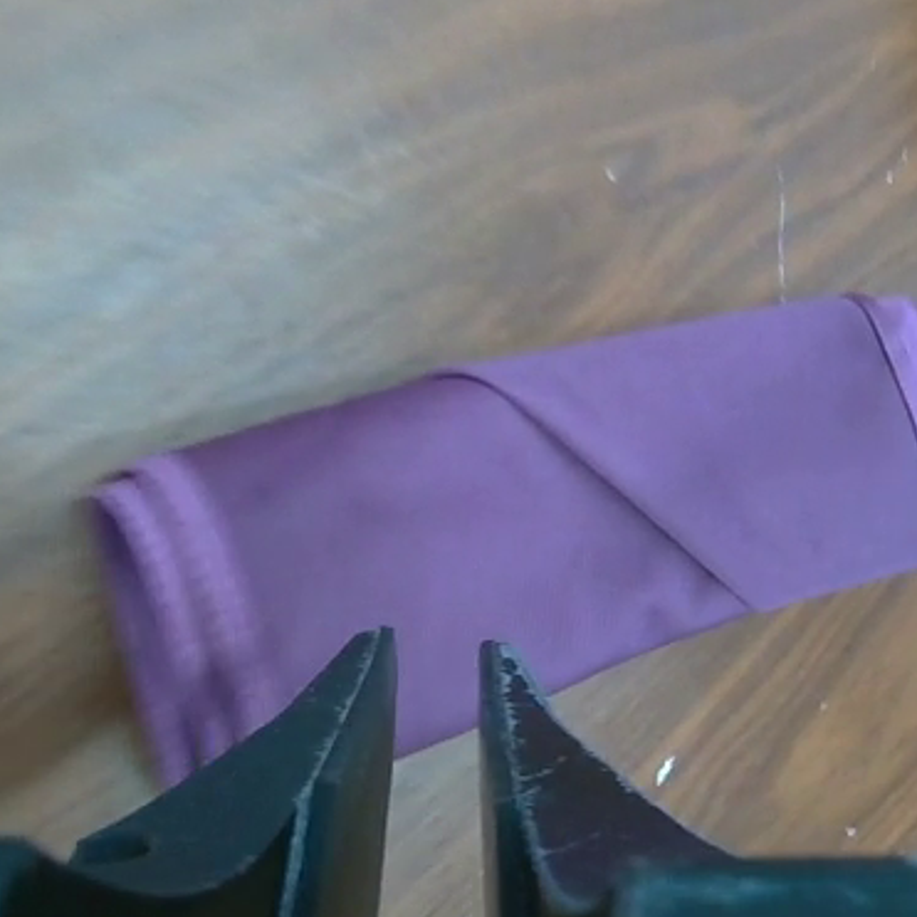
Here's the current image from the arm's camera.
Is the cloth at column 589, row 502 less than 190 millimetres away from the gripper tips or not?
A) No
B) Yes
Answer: B
